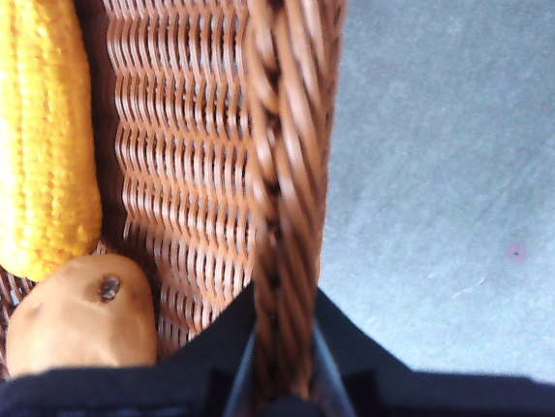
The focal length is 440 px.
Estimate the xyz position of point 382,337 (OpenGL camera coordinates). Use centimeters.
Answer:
(7.4, -9.1, -30.9)

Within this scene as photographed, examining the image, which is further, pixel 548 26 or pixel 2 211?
pixel 548 26

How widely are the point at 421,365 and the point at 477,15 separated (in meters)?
0.23

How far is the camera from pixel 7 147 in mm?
178

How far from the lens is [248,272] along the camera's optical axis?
161 millimetres

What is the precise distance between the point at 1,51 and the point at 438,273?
0.871ft

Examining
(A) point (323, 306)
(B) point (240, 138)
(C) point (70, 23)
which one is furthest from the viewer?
(C) point (70, 23)

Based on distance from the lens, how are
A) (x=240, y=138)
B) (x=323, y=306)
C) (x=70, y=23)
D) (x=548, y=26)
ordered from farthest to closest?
1. (x=548, y=26)
2. (x=70, y=23)
3. (x=240, y=138)
4. (x=323, y=306)

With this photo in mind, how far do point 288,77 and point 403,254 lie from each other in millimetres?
231

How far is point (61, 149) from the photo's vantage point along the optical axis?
0.602 ft

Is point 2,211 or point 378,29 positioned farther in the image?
point 378,29

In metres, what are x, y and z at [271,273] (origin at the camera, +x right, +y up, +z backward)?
(-0.001, -0.015, -0.099)

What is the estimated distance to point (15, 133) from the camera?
17.6 centimetres

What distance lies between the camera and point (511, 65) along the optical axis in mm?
252

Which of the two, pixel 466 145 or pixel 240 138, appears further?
pixel 466 145

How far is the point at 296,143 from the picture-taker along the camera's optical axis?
0.292ft

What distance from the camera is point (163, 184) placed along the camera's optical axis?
0.18 meters

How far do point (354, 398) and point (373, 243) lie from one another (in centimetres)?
24.5

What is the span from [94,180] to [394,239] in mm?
191

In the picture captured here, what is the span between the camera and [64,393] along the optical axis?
0.178 ft

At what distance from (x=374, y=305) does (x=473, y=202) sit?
3.82 inches

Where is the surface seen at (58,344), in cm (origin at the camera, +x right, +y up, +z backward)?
(-8.0, -5.0, -16.3)

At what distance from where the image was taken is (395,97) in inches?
10.89
